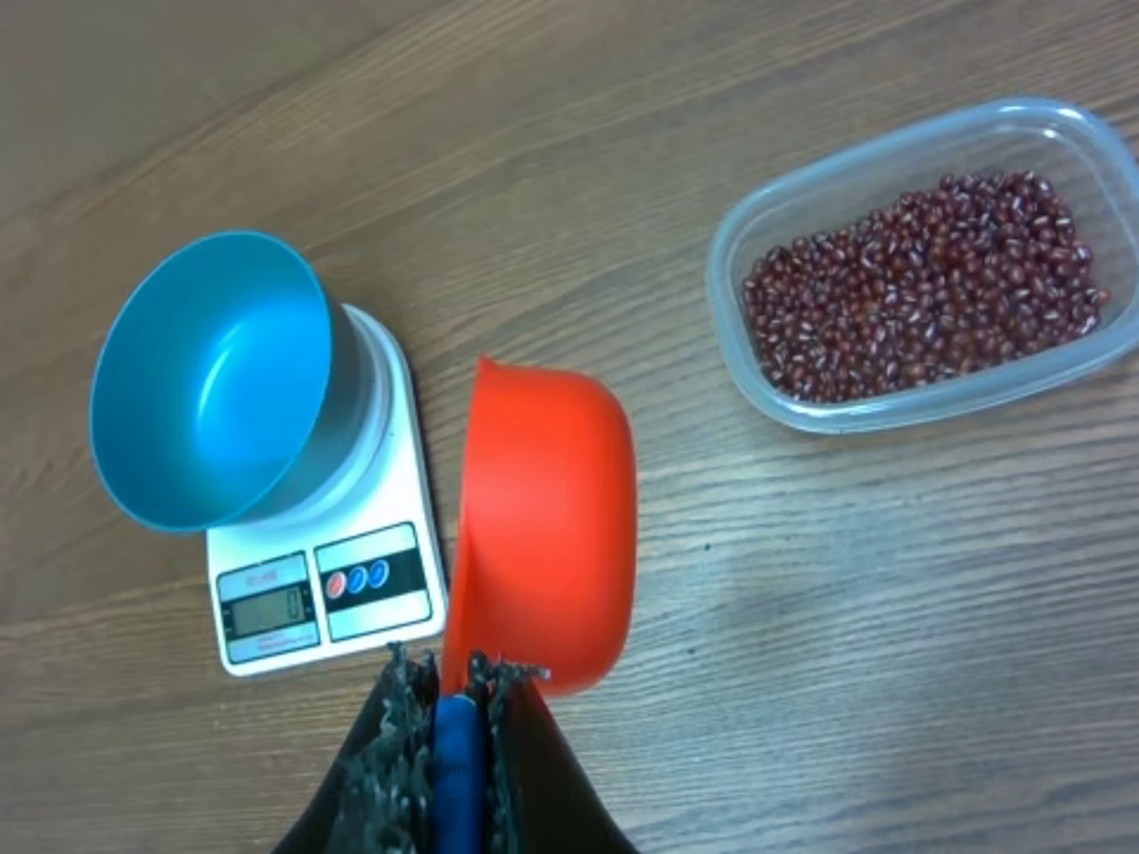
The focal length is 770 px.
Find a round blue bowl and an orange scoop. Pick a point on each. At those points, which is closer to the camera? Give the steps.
Round blue bowl: pixel (226, 387), depth ≈ 48.4 cm
Orange scoop: pixel (542, 596), depth ≈ 11.3 cm
Compare the depths: 11.3 < 48.4
Answer: orange scoop
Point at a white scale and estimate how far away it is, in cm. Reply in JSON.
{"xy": [326, 572], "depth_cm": 44.7}
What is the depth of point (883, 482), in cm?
35.9
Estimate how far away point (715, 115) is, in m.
0.443
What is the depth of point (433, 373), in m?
0.477
